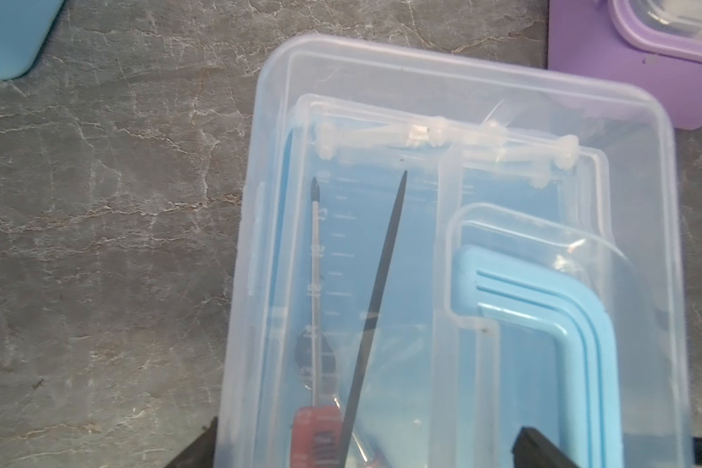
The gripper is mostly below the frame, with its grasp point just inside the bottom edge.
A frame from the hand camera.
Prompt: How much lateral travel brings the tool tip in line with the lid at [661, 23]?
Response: 17.1 cm right

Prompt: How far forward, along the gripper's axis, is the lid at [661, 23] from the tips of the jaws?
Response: 15.3 cm

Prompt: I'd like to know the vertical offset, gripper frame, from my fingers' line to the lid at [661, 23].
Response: 12.7 cm up

